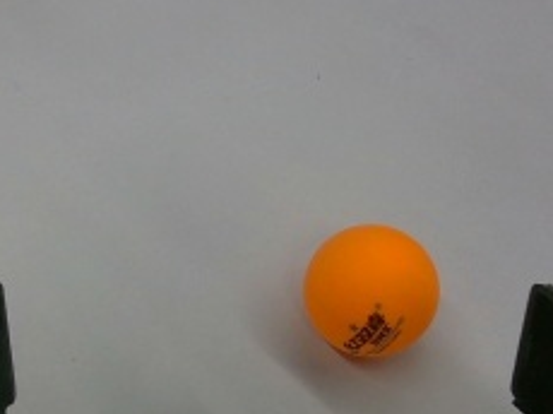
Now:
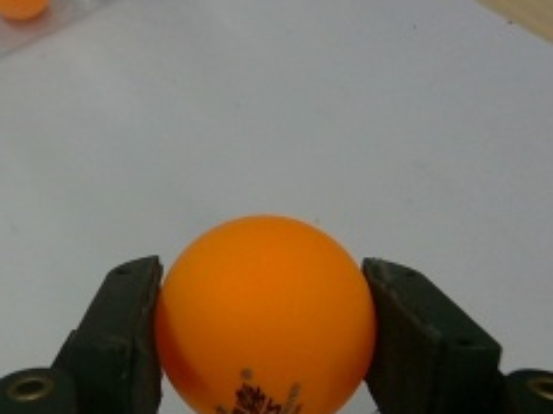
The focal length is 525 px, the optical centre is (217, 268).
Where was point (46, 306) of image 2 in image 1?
[50, 152]
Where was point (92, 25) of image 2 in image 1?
out of view
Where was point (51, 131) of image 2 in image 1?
[50, 5]
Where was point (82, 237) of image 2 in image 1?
[84, 93]
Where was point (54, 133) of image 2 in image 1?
[52, 7]
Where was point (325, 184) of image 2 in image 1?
[324, 46]
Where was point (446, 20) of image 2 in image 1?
out of view
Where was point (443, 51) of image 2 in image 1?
out of view
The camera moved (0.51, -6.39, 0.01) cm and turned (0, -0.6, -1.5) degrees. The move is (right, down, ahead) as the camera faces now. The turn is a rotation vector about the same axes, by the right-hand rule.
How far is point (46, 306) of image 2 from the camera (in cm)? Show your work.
Same point in image 1: (50, 152)
Lens distortion: small
Without the rotation = (50, 152) rotated by (0, 0.6, 1.5) degrees = (59, 148)
Parallax in y = 148 - 306 = -158 px
Pixels from centre = 148 - 268 = -120 px
Depth = (focal length * move down - pixels from centre * move ahead) / parallax = (525 * (-6.39) - (-120) * 0.01) / (-158) = (-3354.75 - (-1.2)) / (-158) = -3353.55 / (-158) = 21.2 cm
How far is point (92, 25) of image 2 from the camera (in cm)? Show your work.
Same point in image 1: out of view, so can't triangulate
Depth: about 29.5 cm
